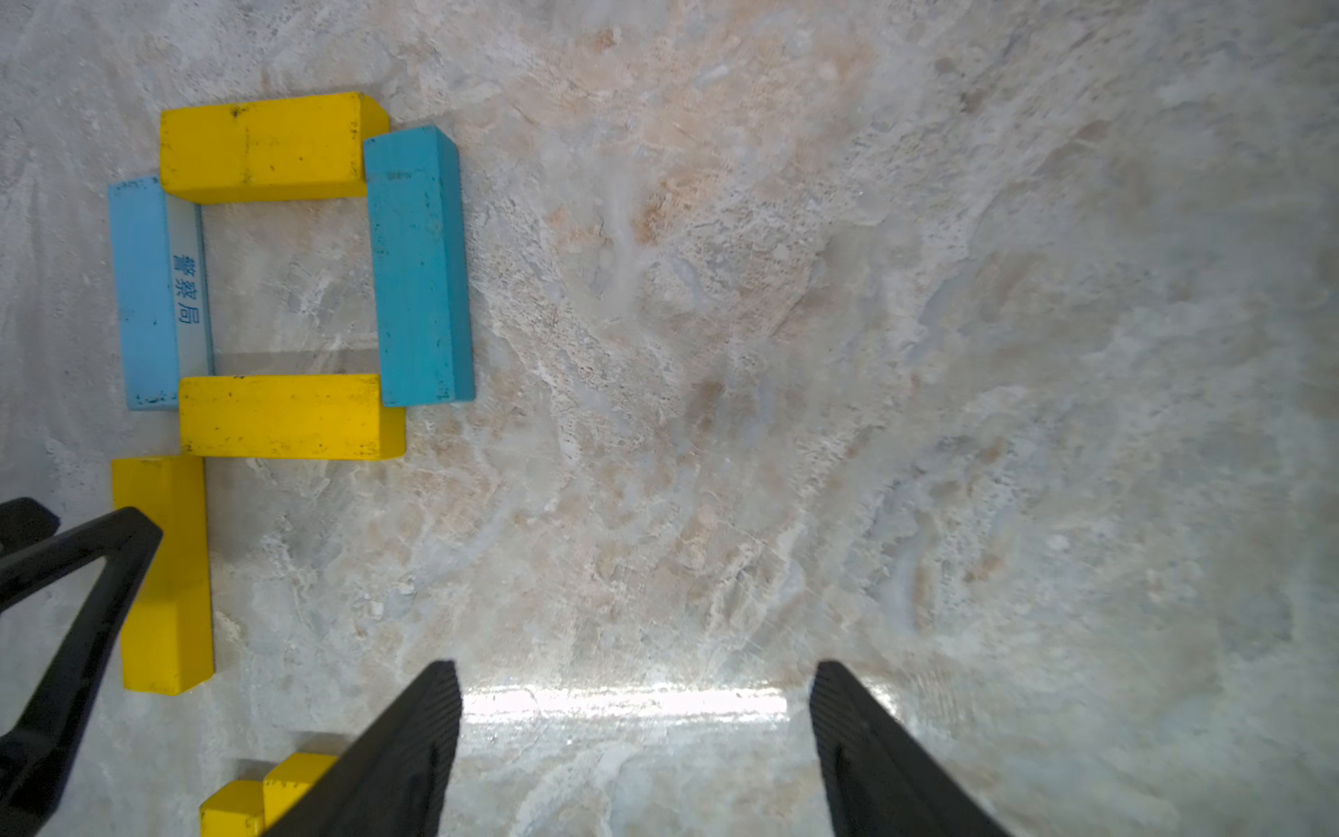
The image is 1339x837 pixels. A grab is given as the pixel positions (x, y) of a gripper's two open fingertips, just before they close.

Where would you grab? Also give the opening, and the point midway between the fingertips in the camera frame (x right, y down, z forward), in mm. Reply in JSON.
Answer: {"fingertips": [[366, 282], [494, 275]], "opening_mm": 53, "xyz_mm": [-80, -49, 177]}

